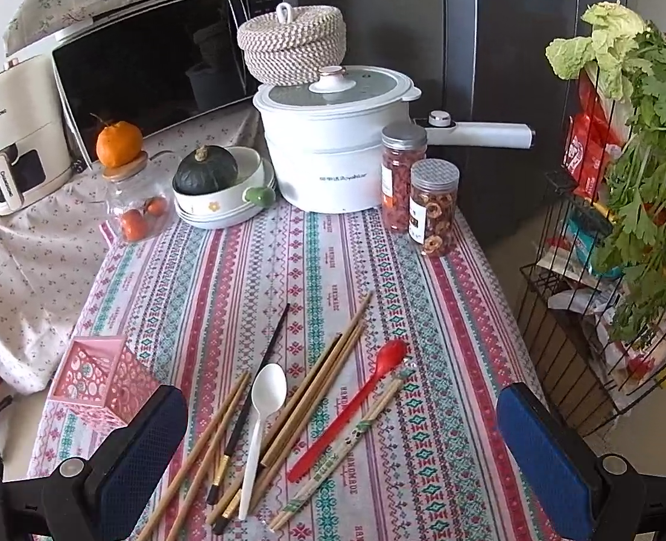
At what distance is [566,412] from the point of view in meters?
0.513

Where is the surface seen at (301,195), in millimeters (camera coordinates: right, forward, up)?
(-46, 539, 110)

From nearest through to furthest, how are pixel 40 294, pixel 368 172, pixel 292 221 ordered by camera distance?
pixel 368 172
pixel 292 221
pixel 40 294

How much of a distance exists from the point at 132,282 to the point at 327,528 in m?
0.429

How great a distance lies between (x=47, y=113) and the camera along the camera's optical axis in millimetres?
523

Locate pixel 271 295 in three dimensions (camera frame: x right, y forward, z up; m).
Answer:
(-0.076, 0.459, -0.031)

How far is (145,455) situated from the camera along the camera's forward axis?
7.9 cm

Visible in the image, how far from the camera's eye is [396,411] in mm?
332

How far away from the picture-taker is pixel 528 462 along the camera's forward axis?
0.080m

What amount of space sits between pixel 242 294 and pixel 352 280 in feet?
0.462

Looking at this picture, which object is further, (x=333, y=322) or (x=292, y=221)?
(x=292, y=221)

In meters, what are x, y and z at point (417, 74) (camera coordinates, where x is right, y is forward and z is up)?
(0.161, 0.637, 0.382)

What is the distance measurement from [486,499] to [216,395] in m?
0.282

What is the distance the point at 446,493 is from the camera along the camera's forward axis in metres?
0.262

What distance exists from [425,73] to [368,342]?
527 millimetres

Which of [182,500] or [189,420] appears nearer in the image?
[182,500]

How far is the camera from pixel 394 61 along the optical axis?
2.203 feet

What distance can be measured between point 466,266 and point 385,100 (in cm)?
23.6

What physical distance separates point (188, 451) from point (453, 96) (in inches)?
26.45

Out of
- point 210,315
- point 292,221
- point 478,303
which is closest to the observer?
point 478,303

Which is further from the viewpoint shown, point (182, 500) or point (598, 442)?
point (598, 442)

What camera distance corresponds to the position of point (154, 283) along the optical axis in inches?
19.39

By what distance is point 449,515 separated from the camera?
24.5cm
